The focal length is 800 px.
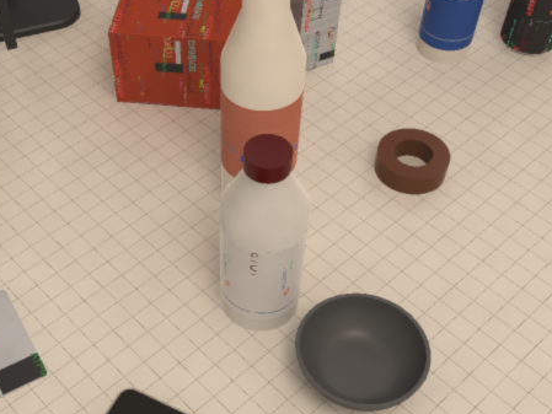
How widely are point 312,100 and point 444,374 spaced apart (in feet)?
0.974

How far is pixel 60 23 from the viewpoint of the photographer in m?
0.799

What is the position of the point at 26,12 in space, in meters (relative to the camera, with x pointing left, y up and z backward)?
(0.255, 0.198, -0.805)

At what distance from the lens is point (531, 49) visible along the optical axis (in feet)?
2.608

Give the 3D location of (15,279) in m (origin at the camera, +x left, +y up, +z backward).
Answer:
(0.199, -0.055, -0.594)

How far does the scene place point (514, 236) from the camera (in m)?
0.648

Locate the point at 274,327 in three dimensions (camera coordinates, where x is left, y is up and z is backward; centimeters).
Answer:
(0.1, -8.7, -57.6)

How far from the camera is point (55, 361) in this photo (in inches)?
21.60

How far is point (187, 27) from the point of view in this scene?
685mm

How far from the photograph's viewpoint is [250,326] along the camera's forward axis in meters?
0.572

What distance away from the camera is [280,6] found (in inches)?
20.48

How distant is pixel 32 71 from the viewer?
0.759 metres

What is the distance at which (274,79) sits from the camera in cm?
54.4
